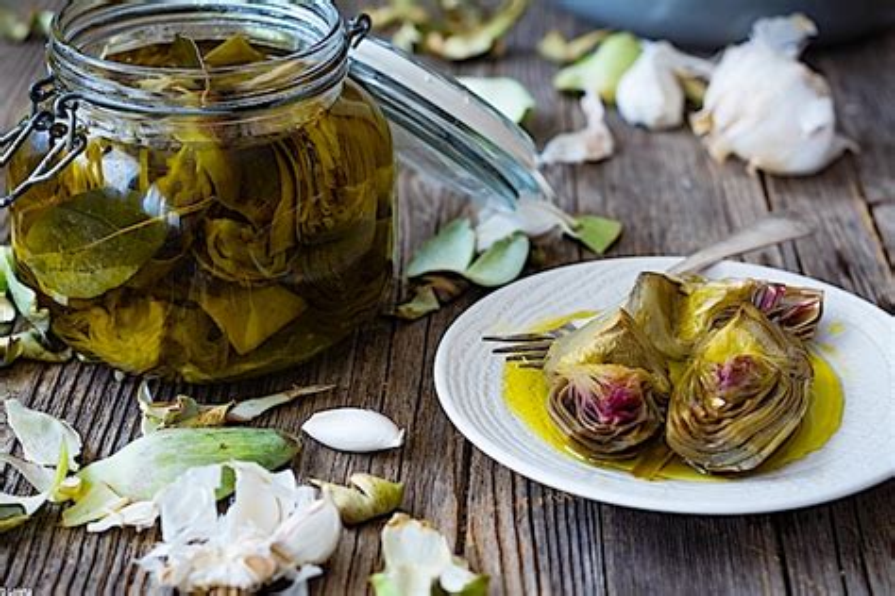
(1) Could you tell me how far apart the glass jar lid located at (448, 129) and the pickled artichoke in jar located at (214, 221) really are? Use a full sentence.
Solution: The straight-line distance between the glass jar lid located at (448, 129) and the pickled artichoke in jar located at (214, 221) is 10.5 centimeters.
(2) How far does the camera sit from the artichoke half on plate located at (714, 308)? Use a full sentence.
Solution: Along the camera's viewing axis, the artichoke half on plate located at (714, 308) is 70.6 centimeters out.
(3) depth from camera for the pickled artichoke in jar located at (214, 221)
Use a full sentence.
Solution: From the viewpoint of this photo, the pickled artichoke in jar located at (214, 221) is 68.9 centimeters away.
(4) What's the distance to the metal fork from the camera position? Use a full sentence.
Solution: The distance from the camera to the metal fork is 76.3 centimeters.
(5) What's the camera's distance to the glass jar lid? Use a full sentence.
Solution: The camera sees the glass jar lid at a depth of 76.4 centimeters.
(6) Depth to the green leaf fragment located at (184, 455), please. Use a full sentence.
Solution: Seen from the camera, the green leaf fragment located at (184, 455) lies at a depth of 67.9 centimeters.
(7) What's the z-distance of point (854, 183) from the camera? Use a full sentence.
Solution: From the lens, point (854, 183) is about 87.7 centimeters away.
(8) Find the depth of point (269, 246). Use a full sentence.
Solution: Point (269, 246) sits 69.6 centimeters from the camera.
